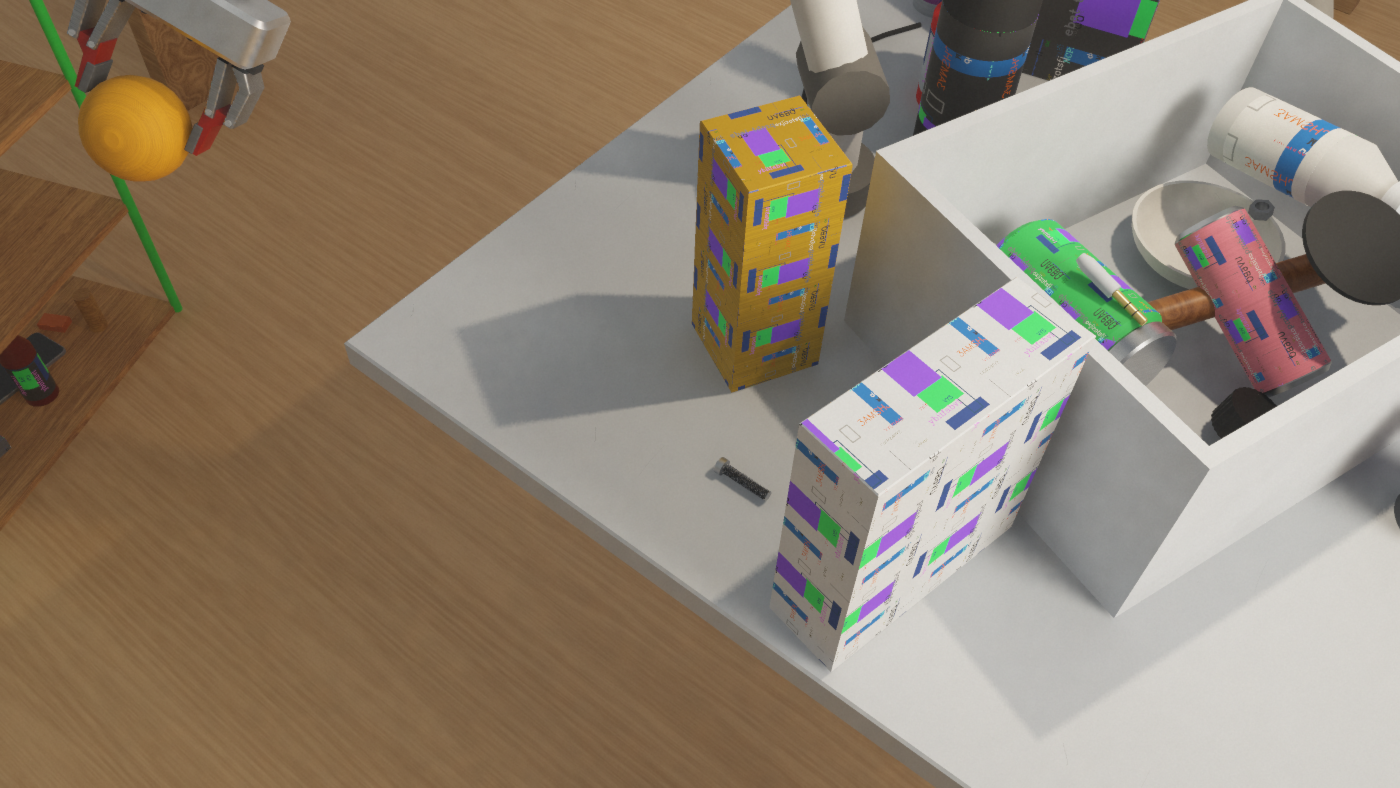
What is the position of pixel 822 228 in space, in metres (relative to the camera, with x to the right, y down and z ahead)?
(0.080, -0.109, 0.781)

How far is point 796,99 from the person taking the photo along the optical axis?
784mm

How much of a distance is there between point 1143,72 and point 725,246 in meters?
0.36

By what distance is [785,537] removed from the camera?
69.8 centimetres

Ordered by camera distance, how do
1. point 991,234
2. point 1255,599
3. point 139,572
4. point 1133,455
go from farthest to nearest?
point 139,572
point 991,234
point 1255,599
point 1133,455

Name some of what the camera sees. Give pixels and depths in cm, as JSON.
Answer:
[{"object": "bolt", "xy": [741, 478], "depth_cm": 82.2}, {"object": "coaster", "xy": [1355, 246], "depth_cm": 80.8}]

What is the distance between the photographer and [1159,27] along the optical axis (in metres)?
2.71

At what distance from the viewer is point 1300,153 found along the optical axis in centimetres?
86.9

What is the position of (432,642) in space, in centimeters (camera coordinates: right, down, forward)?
(-38.4, 35.6, 170.6)

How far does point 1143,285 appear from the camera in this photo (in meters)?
0.96

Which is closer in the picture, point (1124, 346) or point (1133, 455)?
point (1133, 455)

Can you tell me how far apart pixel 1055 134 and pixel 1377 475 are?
33.7 cm

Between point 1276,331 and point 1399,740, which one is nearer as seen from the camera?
point 1399,740

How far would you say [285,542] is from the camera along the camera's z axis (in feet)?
5.91

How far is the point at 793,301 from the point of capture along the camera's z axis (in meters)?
0.83

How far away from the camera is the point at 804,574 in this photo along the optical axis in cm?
70.3

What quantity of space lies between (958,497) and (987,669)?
0.446 ft

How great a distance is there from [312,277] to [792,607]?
1.63 metres
